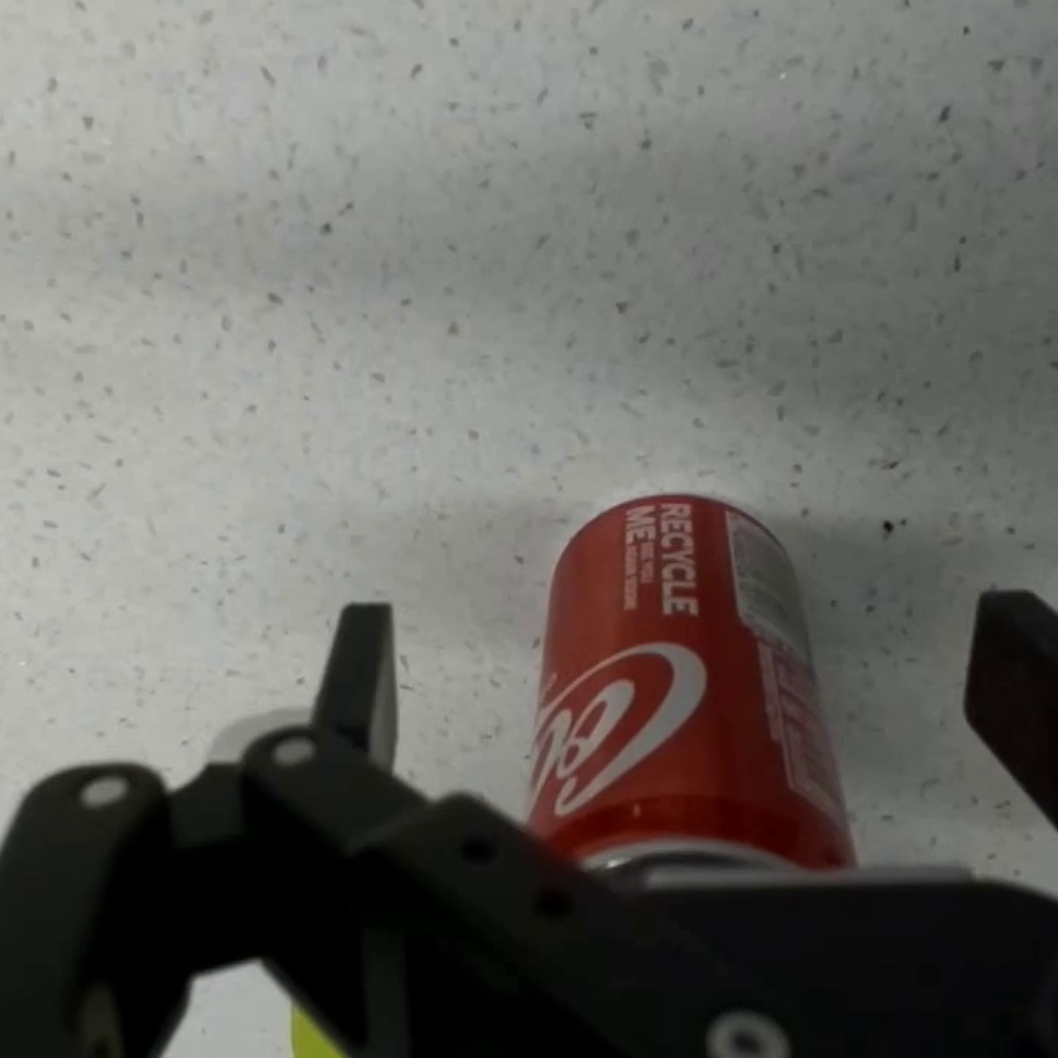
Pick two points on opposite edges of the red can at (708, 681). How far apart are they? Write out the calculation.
Real span ≈ 5.1 cm
Edges: (540, 684), (814, 680)
Span in the image = √((814 − 540)² + (684 − 680)²) = 274 px
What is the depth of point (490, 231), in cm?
21.8
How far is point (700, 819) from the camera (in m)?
0.160
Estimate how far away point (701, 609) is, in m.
0.204
